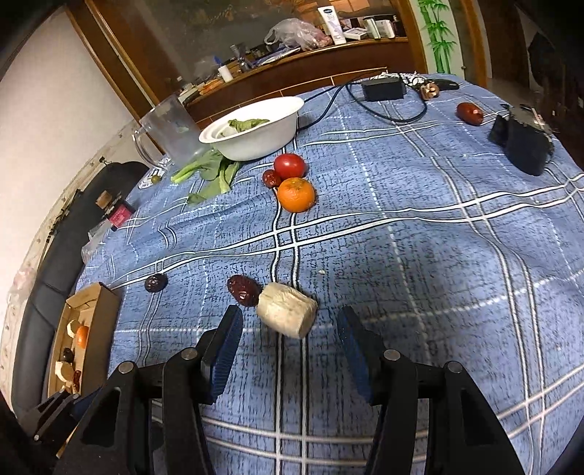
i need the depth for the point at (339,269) 148 mm.
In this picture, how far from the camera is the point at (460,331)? 92 mm.
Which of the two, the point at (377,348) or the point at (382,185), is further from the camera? The point at (382,185).
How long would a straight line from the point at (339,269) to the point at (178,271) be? 162 mm.
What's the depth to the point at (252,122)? 279 mm.
